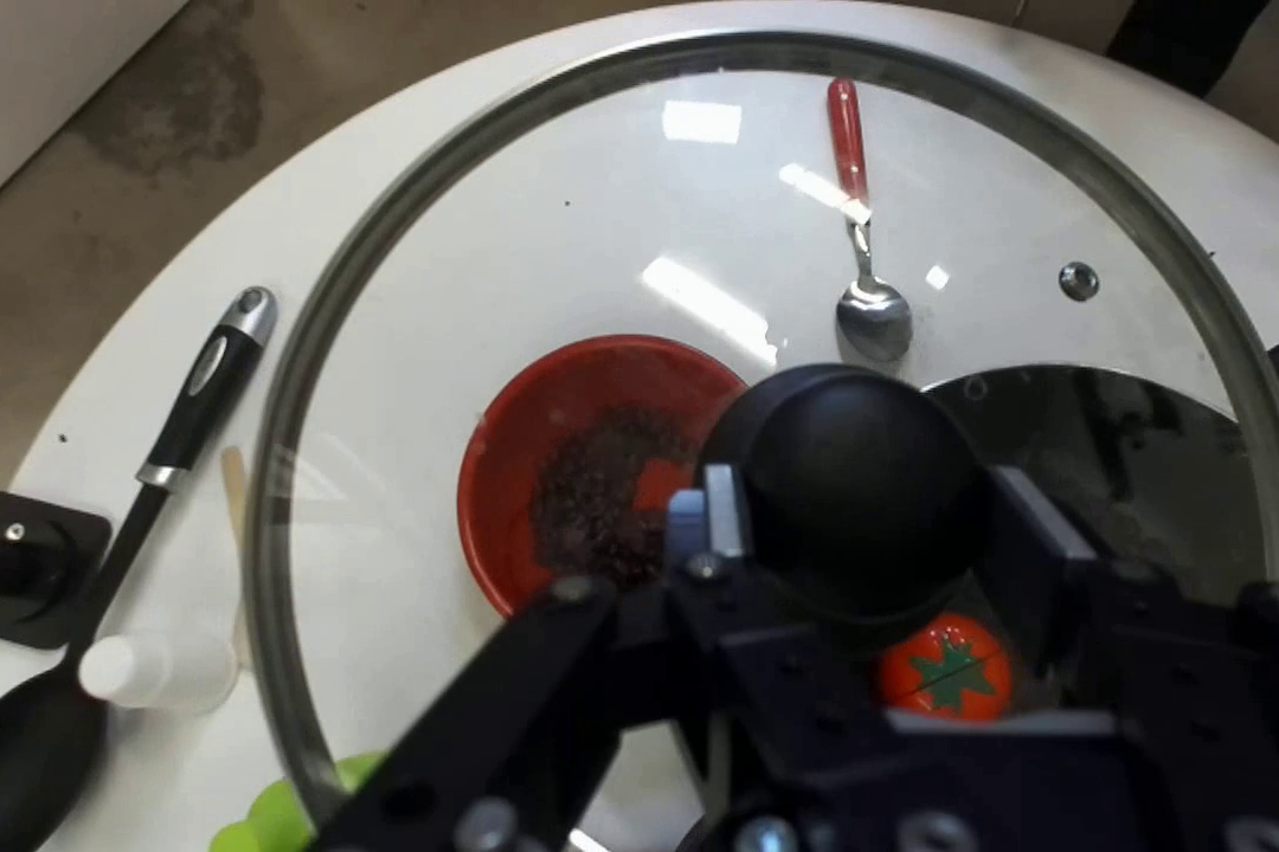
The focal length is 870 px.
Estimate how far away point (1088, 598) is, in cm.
12.3
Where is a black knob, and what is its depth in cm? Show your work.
Position in the image: (865, 481)
Opposite edges: (790, 370), (927, 620)
Span in pixels = √((927 − 790)² + (620 − 370)²) = 285 px
Physical span ≈ 5.6 cm
Depth = focal length × physical span ÷ span in pixels = 870 × 5.6 ÷ 285 = 17.1 cm
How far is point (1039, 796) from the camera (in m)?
0.09
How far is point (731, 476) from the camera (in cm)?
15.7
